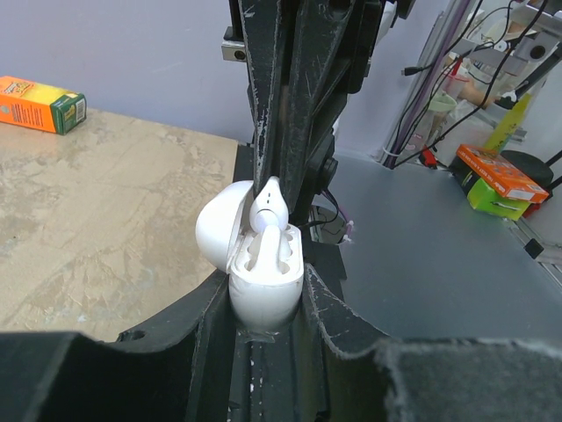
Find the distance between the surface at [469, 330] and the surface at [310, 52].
The straight-line distance between the surface at [469, 330] and the surface at [310, 52] is 43.2 centimetres.

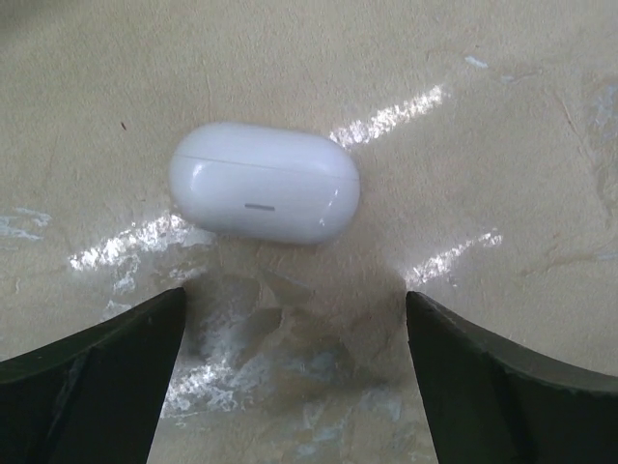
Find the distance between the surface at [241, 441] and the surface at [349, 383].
The straight-line distance between the surface at [241, 441] and the surface at [349, 383] is 5.2 centimetres.

